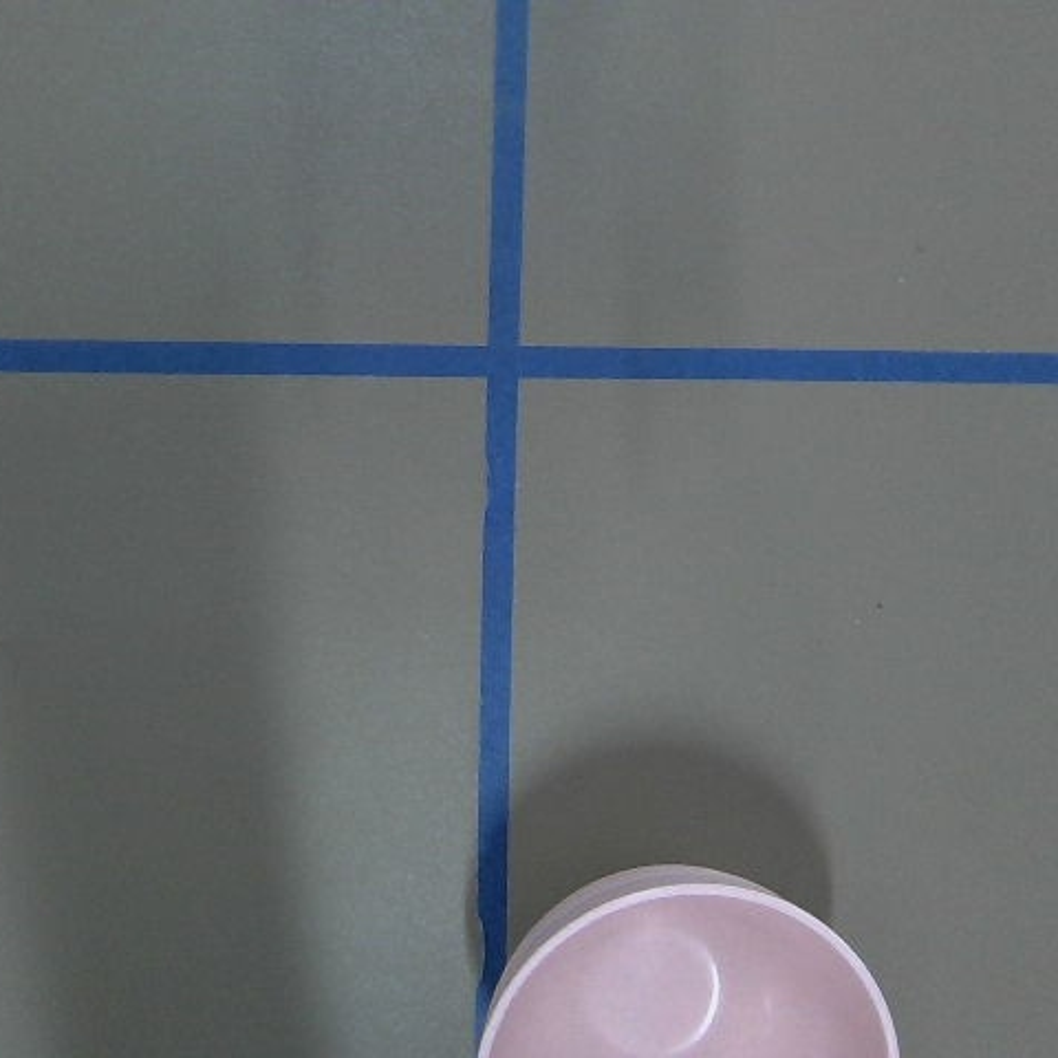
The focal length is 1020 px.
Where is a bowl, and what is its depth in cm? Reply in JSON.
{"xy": [664, 959], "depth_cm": 33.4}
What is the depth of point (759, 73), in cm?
32.0
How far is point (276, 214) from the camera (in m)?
0.317
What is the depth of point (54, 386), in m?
0.318
